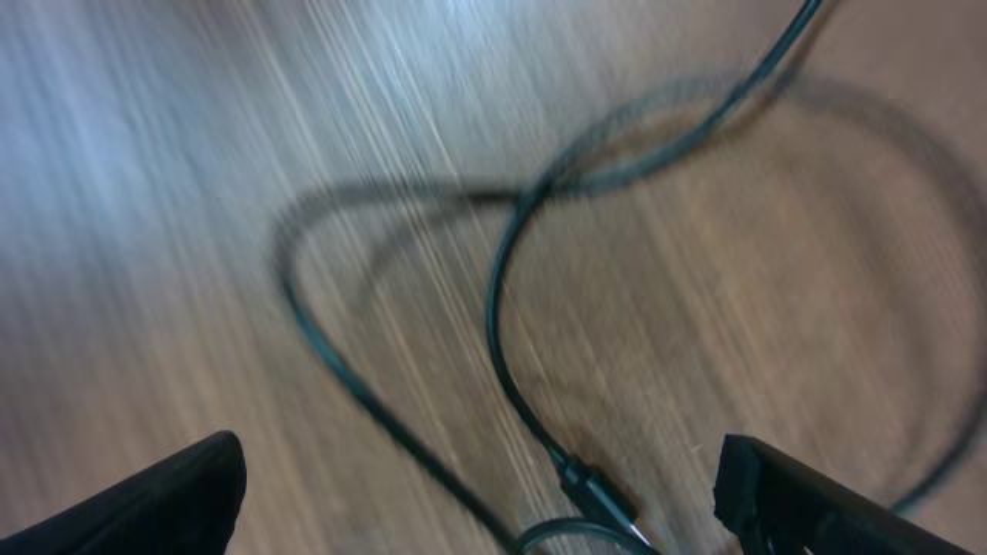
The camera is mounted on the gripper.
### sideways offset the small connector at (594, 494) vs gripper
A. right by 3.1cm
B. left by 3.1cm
A.

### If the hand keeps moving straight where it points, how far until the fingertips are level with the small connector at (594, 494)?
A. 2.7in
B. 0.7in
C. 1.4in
C.

